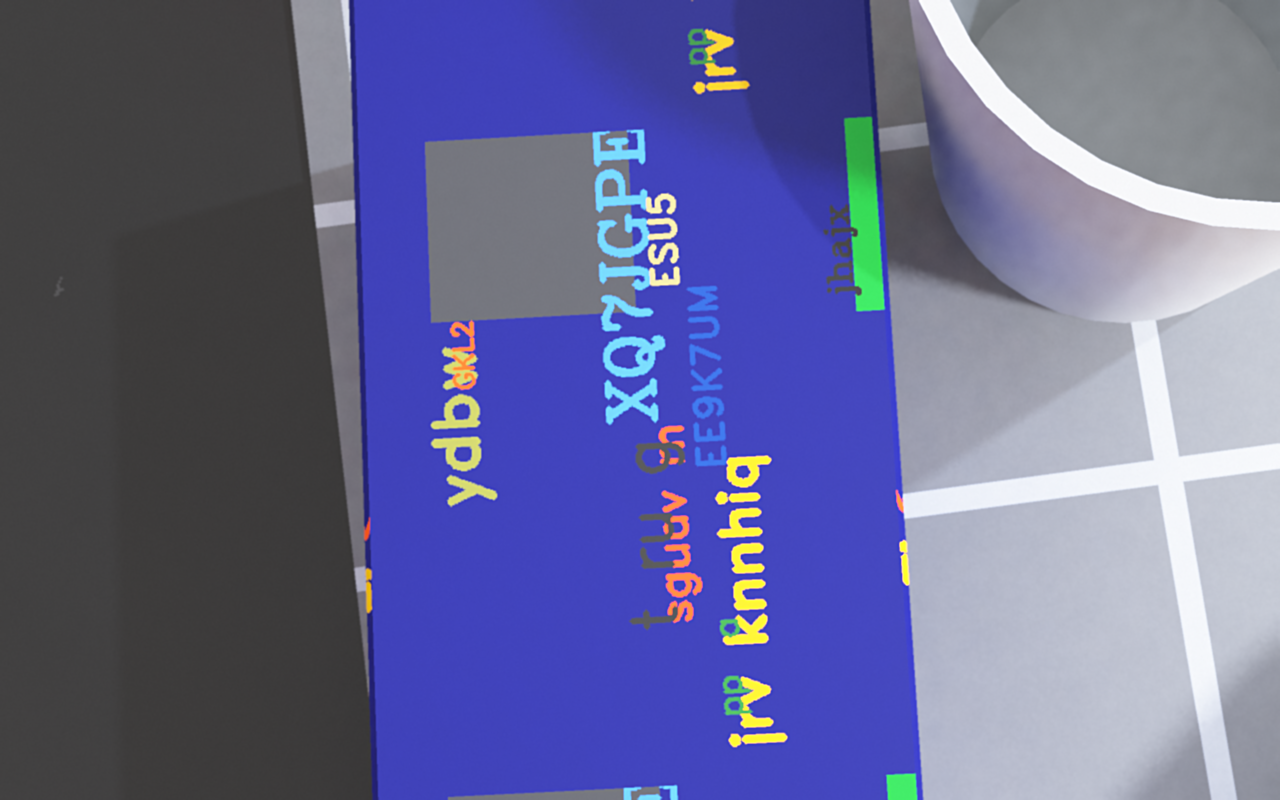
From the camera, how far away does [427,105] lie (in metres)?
0.322

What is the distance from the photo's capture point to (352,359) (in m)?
0.395

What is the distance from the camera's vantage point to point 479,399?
0.315m

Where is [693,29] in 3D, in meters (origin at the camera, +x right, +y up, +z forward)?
(0.007, 0.046, 0.322)

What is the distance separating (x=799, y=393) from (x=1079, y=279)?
0.191ft

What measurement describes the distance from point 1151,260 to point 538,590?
0.085 meters

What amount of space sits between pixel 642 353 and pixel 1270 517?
119 millimetres

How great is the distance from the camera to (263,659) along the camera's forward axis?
0.390m

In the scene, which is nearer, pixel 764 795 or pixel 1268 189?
pixel 764 795

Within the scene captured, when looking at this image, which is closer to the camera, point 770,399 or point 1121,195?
point 1121,195

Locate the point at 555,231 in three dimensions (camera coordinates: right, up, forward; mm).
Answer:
(-10, 21, 318)

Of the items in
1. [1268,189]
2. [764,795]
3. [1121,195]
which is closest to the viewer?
[1121,195]

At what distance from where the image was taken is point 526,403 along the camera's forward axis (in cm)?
31.5

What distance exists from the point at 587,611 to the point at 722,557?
0.057 feet

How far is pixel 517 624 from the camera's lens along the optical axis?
31.0 cm

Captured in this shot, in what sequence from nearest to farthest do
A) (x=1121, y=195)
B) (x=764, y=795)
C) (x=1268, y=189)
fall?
1. (x=1121, y=195)
2. (x=764, y=795)
3. (x=1268, y=189)

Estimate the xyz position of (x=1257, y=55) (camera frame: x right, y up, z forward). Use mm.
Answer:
(93, 52, 394)

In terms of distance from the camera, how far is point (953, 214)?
386mm

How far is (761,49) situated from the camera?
12.66 inches

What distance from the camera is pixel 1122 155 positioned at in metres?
0.392

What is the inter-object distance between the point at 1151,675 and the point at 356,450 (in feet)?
0.401

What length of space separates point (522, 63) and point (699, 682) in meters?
0.079
